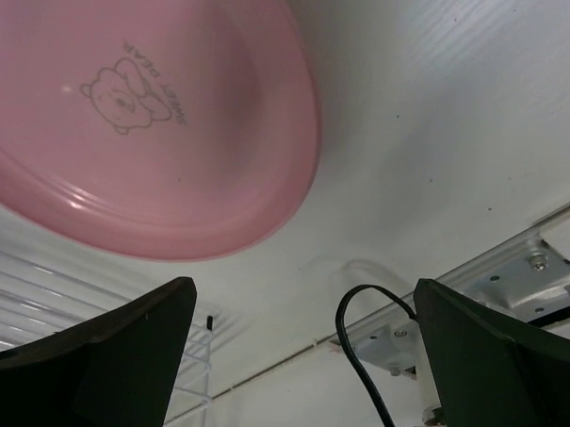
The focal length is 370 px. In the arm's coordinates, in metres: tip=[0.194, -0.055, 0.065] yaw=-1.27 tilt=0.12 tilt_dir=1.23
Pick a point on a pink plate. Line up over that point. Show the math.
Pink plate: at (160, 120)
Going straight down, the gripper lands at: (313, 187)
Gap right in the image ≈ -0.082 m
Gap up in the image ≈ 0.025 m
Image right, in the arm's axes = (cos(yaw), sin(yaw)) = (cos(-1.27), sin(-1.27)) = (0.296, -0.955)
Image up, in the arm's axes = (-sin(yaw), cos(yaw)) = (0.955, 0.296)
Move = gap right × image right + gap up × image up = -0.082 × (0.296, -0.955) + 0.025 × (0.955, 0.296) = (0.000, 0.086) m
Target = tip + move = (0.194, -0.055) + (0.000, 0.086) = (0.194, 0.031) m
Distance to move = √(0.000² + 0.086²) = 0.086 m
Lined up before moving (within 0.02 m)? 0.086 ≥ 0.02, so no
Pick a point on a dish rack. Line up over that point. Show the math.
Dish rack: at (44, 301)
Going straight down, the gripper lands at: (313, 187)
Gap right in the image ≈ -0.250 m
Gap up in the image ≈ -0.167 m
Image right, in the arm's axes = (cos(yaw), sin(yaw)) = (cos(-1.27), sin(-1.27)) = (0.296, -0.955)
Image up, in the arm's axes = (-sin(yaw), cos(yaw)) = (0.955, 0.296)
Move = gap right × image right + gap up × image up = -0.250 × (0.296, -0.955) + (-0.167) × (0.955, 0.296) = (-0.233, 0.189) m
Target = tip + move = (0.194, -0.055) + (-0.233, 0.189) = (-0.039, 0.134) m
Distance to move = √((-0.233)² + 0.189²) = 0.300 m
Lined up before moving (within 0.02 m)? 0.300 ≥ 0.02, so no
